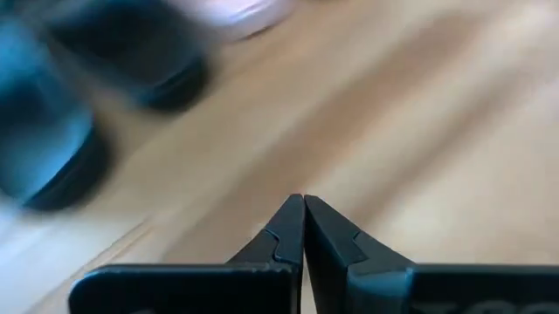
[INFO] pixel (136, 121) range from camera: 21.4cm
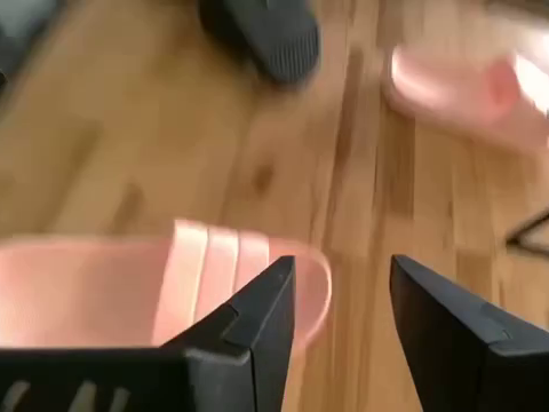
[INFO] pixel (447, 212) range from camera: 36.0cm
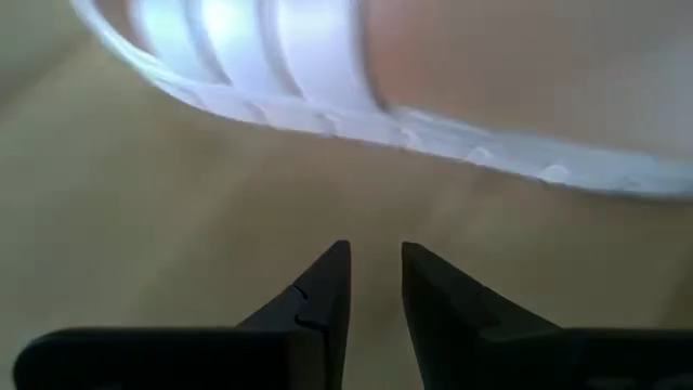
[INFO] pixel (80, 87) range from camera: 13.5cm
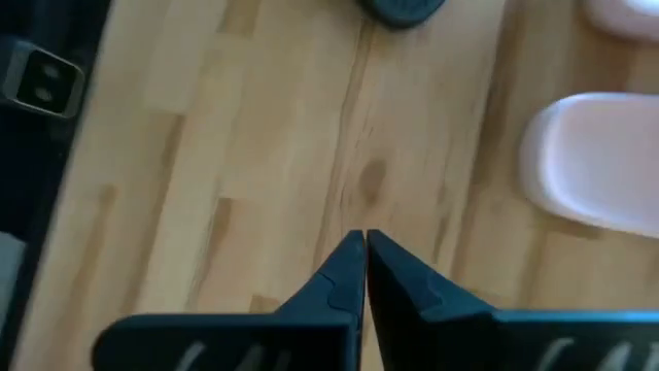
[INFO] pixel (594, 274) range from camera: 20.7cm
